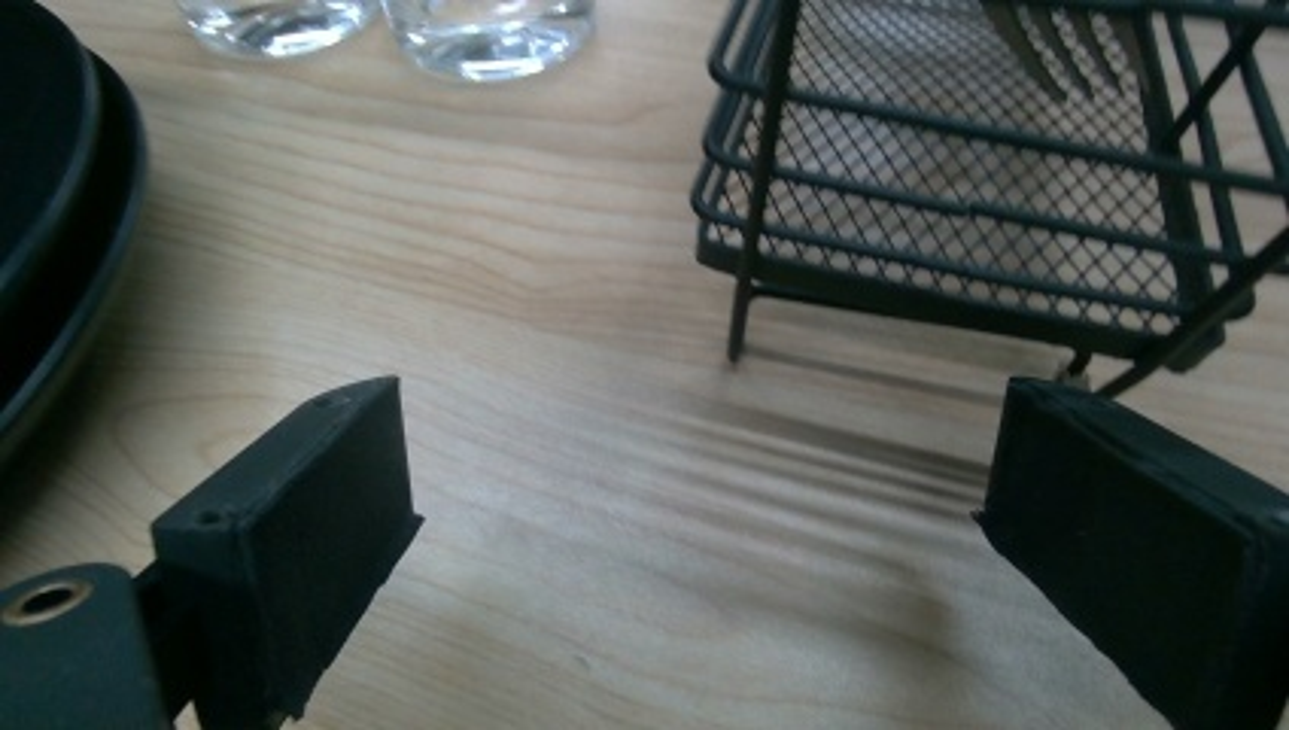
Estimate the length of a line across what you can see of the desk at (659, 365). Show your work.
Actual size: about 20.0 cm
Edges: (95, 365), (1056, 365)
Size in pixels = 1056 - 95 = 961 px
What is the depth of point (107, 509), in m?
0.119
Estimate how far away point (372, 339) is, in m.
0.141
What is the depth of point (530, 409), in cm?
13.0
